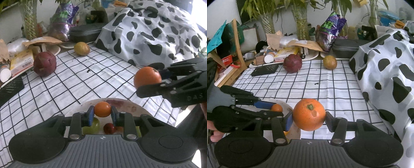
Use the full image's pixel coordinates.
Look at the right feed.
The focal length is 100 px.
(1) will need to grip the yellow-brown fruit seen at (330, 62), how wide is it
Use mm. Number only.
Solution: 55
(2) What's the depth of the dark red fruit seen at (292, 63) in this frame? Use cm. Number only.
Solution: 34.7
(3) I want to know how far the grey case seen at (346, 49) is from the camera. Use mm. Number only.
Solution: 350
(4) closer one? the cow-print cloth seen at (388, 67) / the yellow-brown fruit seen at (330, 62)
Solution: cow-print cloth
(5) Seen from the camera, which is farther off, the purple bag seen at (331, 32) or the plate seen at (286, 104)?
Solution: purple bag
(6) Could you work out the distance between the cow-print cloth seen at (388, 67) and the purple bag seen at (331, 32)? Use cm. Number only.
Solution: 30.4
